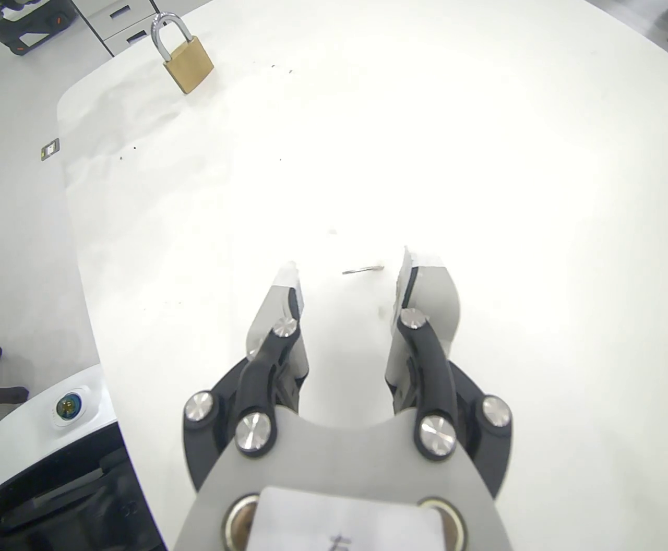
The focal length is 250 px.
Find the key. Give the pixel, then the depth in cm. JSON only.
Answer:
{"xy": [363, 271], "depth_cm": 16.4}

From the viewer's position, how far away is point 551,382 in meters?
0.13

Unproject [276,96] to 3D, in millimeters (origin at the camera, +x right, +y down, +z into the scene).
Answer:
(-56, -159, 228)

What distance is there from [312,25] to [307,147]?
17.6 cm

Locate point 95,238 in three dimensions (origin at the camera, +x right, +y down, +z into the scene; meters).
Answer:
(-0.213, -0.024, 0.205)

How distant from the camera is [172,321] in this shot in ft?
0.56

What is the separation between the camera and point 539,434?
0.405 feet

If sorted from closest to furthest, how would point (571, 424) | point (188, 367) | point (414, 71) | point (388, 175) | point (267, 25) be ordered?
point (571, 424), point (188, 367), point (388, 175), point (414, 71), point (267, 25)

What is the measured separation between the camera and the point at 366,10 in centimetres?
25.8

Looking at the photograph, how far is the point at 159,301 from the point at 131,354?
42mm

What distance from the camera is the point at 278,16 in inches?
10.74

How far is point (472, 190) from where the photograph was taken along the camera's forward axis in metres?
0.17

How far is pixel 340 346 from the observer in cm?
15.1

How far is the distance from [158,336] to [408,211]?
0.20 m

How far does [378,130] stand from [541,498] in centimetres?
25.4

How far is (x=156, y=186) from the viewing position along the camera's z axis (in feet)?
0.70

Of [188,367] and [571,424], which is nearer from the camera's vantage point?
[571,424]

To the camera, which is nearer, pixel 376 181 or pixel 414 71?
pixel 376 181
